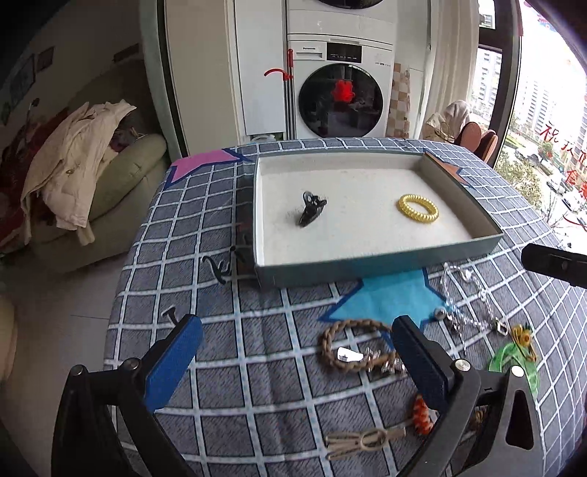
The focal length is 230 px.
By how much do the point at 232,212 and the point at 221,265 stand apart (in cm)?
8.5

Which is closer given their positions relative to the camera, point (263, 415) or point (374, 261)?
point (263, 415)

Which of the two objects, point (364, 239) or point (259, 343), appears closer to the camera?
point (259, 343)

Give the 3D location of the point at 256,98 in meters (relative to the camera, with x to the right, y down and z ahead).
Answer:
(-0.214, -0.838, 1.031)

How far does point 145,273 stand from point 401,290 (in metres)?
0.27

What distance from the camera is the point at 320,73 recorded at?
3.008 ft

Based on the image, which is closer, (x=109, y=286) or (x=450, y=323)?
(x=450, y=323)

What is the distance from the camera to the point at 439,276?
19.8 cm

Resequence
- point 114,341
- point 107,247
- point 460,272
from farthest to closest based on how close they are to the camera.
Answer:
point 107,247 > point 460,272 > point 114,341

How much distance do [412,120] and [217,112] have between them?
4.091 ft

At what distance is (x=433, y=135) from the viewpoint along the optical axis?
2.853 feet

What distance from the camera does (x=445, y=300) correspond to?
179mm

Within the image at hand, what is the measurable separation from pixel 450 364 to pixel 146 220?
0.36m

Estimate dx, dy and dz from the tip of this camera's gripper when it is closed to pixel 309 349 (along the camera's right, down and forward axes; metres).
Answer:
(0.011, 0.039, 0.029)

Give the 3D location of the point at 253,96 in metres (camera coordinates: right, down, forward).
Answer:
(-0.233, -0.847, 1.015)

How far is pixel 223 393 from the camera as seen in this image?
0.14 meters

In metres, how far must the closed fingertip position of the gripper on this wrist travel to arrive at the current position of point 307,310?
0.06

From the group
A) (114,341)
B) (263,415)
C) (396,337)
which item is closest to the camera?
(396,337)

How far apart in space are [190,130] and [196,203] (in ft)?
2.63

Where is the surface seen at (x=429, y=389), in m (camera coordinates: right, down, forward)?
(0.049, 0.051, 0.061)

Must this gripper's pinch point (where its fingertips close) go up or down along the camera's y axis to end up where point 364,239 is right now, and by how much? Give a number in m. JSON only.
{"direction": "up", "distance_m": 0.047}

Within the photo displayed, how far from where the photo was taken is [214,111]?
79.6 centimetres

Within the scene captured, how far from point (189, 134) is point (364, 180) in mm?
909

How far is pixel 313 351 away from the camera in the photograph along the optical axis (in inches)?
6.23

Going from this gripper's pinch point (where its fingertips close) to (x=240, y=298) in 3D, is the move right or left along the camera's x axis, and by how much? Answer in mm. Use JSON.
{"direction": "left", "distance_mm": 48}

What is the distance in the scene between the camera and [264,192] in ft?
0.97

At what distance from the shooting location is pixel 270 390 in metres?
0.14
